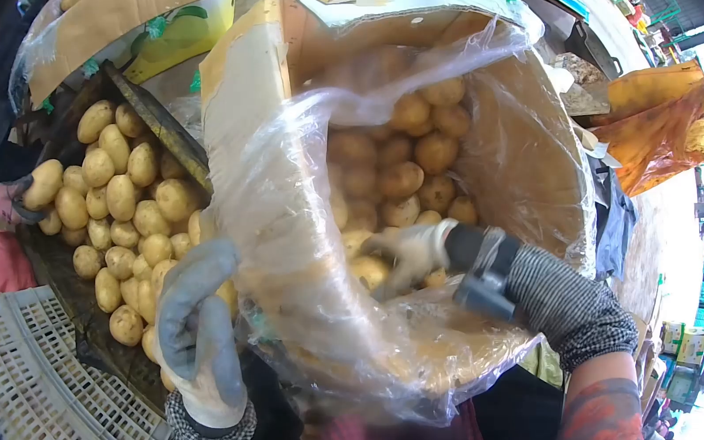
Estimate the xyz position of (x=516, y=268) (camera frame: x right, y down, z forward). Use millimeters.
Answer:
(176, 51, 249)

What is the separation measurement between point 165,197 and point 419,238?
15.92 inches

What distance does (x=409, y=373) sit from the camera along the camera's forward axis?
8.39 inches

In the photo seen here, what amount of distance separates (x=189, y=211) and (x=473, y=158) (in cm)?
51.0

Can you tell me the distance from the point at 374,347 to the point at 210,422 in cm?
15.5

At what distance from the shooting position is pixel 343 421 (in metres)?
0.352

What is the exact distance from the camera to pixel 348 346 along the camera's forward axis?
0.206 m

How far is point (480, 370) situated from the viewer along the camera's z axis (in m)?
0.228

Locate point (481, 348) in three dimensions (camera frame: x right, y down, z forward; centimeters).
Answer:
(13.6, 13.4, 23.9)

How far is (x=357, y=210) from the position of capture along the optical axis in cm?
50.6

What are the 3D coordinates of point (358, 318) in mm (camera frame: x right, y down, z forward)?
(5, 78, 207)

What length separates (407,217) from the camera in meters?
0.535

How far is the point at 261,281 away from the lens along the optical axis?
246mm

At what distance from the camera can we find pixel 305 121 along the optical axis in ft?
0.667

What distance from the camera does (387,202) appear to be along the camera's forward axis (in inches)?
21.28
